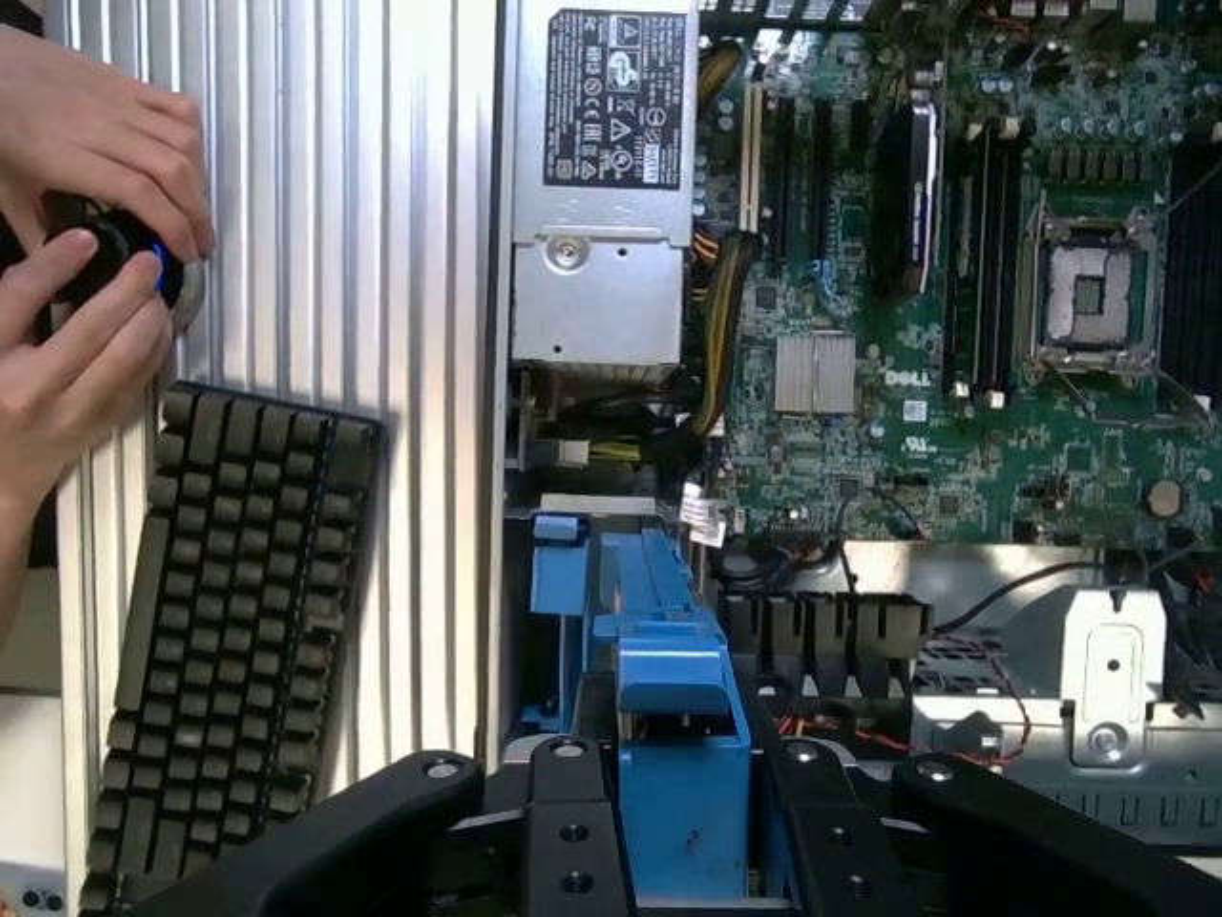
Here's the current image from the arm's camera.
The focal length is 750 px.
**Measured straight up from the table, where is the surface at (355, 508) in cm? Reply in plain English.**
Its height is 3.2 cm.

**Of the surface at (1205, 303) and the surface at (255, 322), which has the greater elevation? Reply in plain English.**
The surface at (1205, 303) is higher.

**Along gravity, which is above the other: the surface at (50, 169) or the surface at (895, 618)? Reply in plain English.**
The surface at (895, 618) is higher.

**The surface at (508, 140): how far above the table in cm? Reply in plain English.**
It's 17.6 cm up.

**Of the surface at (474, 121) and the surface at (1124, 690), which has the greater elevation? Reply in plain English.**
The surface at (1124, 690) is higher.

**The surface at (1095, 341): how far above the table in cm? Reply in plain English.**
Its height is 3.1 cm.

